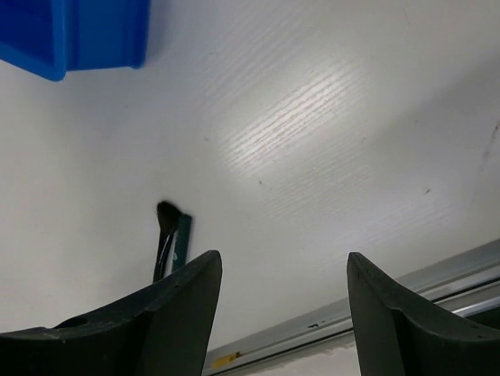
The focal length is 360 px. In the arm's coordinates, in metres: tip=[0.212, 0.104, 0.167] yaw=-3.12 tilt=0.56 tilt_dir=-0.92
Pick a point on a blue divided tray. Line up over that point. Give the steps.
Blue divided tray: pixel (117, 26)
Where the gripper would land: (359, 162)
Offset right in the picture ≈ -0.182 m
Offset up in the picture ≈ 0.099 m
Picture right, in the arm's axes = (cos(yaw), sin(yaw)) = (cos(-3.12), sin(-3.12)) = (-1.000, -0.022)
Picture up, in the arm's axes = (-sin(yaw), cos(yaw)) = (0.022, -1.000)
Move = offset right · picture right + offset up · picture up = -0.182 · (-1.000, -0.022) + 0.099 · (0.022, -1.000) = (0.184, -0.095) m
New position = tip + move = (0.212, 0.104) + (0.184, -0.095) = (0.396, 0.009) m
Length of the move = √(0.184² + (-0.095)²) = 0.207 m
Already lined up (within 0.02 m)? 0.207 ≥ 0.02, so no
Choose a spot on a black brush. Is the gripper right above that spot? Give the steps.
Black brush: pixel (167, 212)
Where the gripper would land: (359, 162)
Offset right in the picture ≈ -0.187 m
Offset up in the picture ≈ -0.066 m
Picture right, in the arm's axes = (cos(yaw), sin(yaw)) = (cos(-3.12), sin(-3.12)) = (-1.000, -0.022)
Picture up, in the arm's axes = (-sin(yaw), cos(yaw)) = (0.022, -1.000)
Move = offset right · picture right + offset up · picture up = -0.187 · (-1.000, -0.022) + (-0.066) · (0.022, -1.000) = (0.186, 0.070) m
New position = tip + move = (0.212, 0.104) + (0.186, 0.070) = (0.398, 0.174) m
Length of the move = √(0.186² + 0.070²) = 0.199 m
Lined up (within 0.02 m)? 0.199 ≥ 0.02, so no
